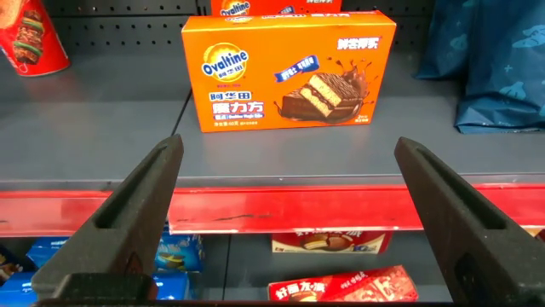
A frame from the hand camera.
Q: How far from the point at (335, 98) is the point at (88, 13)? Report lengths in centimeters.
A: about 41.1 cm
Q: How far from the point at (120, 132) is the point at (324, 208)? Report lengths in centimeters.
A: about 22.0 cm
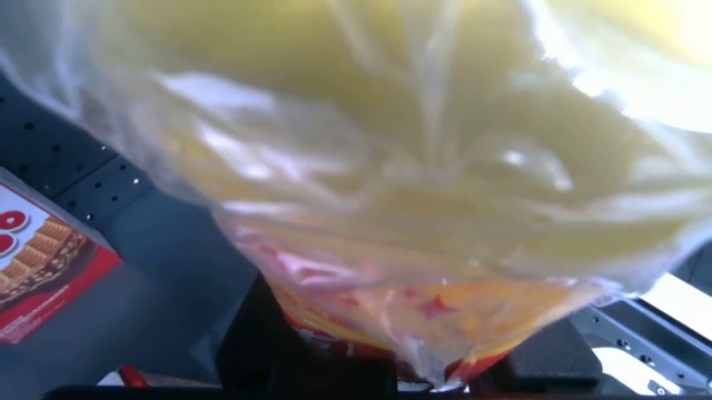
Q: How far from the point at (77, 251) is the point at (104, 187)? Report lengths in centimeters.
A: about 6.7 cm
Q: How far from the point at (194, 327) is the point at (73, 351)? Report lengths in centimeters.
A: about 9.3 cm
